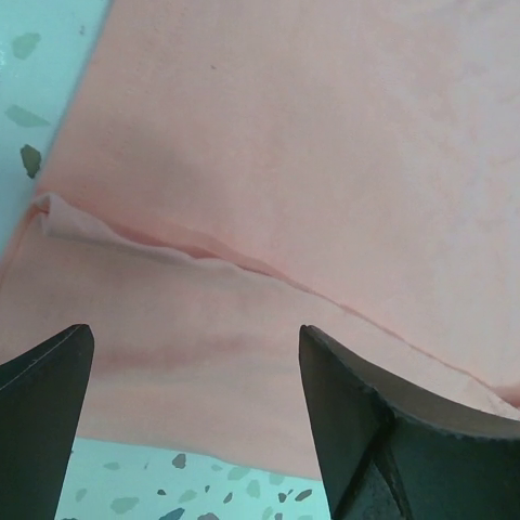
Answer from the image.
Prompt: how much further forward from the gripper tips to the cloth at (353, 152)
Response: 11.0 cm

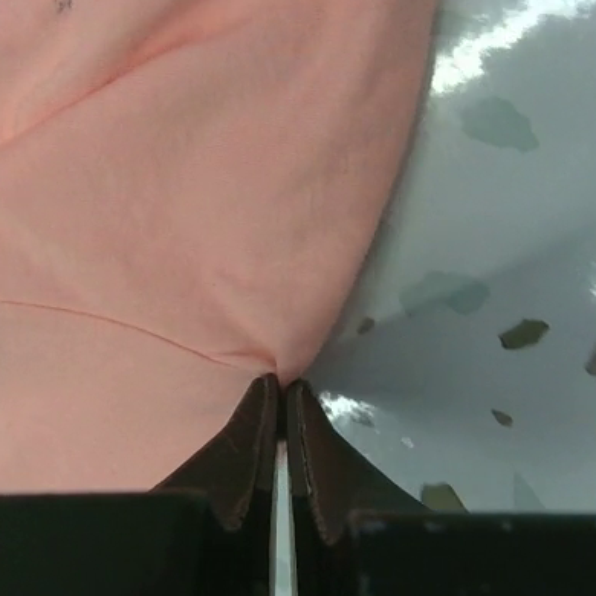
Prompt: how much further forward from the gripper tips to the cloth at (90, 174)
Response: 4.1 cm

